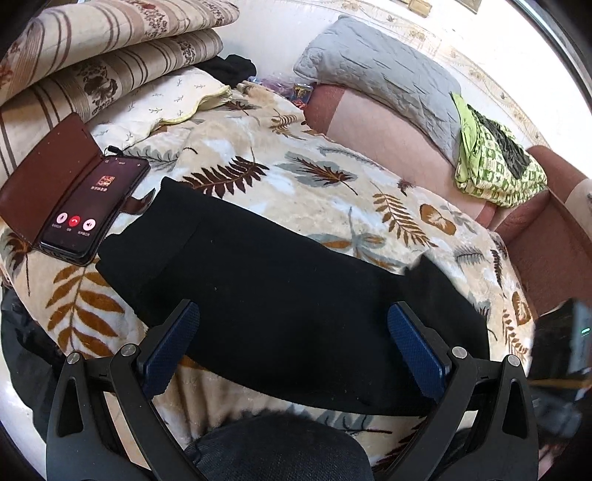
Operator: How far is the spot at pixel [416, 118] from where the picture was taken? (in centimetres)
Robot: Approx. 53.8 centimetres
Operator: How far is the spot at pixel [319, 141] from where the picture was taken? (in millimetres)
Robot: Approx. 523 millimetres
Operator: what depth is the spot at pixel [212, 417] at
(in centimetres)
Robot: Approx. 12.4 centimetres
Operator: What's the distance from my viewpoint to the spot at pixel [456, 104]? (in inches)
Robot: Approx. 19.4 inches
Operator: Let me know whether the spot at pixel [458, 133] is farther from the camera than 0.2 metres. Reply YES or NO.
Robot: YES
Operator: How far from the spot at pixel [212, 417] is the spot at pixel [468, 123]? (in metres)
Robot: Approx. 0.880 metres
